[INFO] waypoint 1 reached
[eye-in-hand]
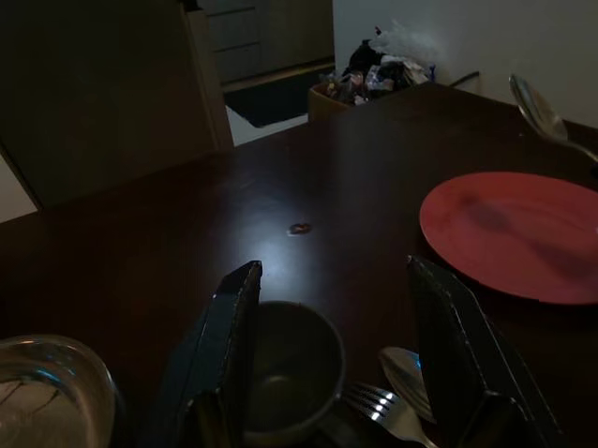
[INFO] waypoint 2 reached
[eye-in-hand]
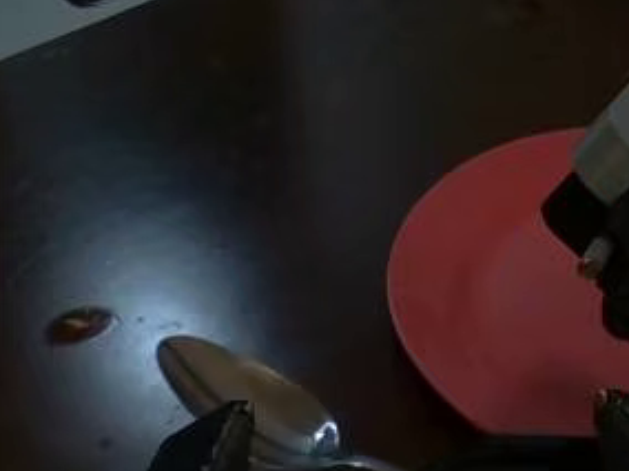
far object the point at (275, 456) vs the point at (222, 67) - the point at (222, 67)
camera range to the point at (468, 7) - 0.587 metres
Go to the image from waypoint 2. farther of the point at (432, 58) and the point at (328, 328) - the point at (432, 58)
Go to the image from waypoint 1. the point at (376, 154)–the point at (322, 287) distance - 0.285 metres
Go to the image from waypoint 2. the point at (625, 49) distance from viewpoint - 0.525 metres
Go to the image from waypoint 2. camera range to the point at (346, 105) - 0.504 metres
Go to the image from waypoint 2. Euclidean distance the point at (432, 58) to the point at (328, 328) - 0.236 metres
